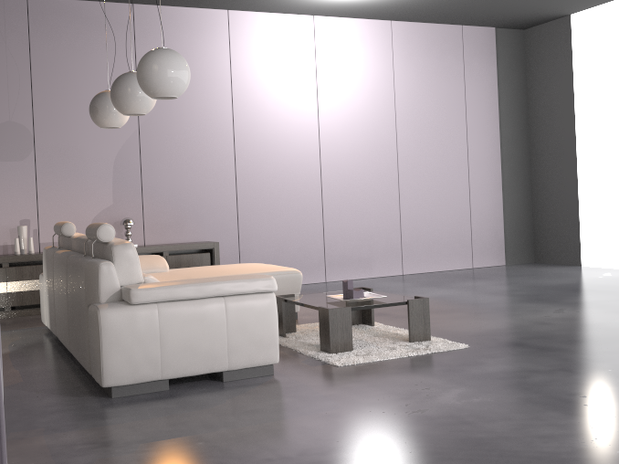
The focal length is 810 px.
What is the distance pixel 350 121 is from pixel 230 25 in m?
1.71

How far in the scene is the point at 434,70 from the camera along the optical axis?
965 centimetres

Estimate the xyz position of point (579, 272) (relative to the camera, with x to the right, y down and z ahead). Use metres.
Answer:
(2.98, 0.45, 8.81)

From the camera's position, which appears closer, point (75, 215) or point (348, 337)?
point (348, 337)

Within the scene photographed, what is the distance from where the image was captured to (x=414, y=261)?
9.58 m

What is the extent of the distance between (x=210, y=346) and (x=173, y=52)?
1.70 m

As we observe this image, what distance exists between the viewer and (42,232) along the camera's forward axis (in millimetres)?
7923

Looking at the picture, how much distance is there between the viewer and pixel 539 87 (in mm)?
10025

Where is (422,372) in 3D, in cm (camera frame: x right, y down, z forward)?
(59, 74, 425)

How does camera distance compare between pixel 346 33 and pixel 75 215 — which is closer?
pixel 75 215

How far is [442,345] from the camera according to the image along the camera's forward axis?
4.89m

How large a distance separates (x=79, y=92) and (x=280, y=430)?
5614 mm

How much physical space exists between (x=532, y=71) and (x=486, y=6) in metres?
1.60

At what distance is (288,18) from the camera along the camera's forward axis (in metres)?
8.89

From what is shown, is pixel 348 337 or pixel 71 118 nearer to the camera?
pixel 348 337

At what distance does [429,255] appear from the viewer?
31.7 feet

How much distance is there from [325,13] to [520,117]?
3.00m

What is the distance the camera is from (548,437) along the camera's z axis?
3.01 meters

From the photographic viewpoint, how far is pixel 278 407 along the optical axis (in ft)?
12.1

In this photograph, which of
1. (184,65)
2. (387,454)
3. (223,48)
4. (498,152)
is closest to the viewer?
(387,454)

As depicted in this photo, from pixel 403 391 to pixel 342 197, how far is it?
215 inches

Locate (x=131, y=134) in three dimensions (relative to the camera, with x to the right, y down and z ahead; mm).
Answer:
(-1788, -984, 8235)

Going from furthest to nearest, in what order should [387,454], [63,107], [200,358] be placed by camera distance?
[63,107] > [200,358] > [387,454]
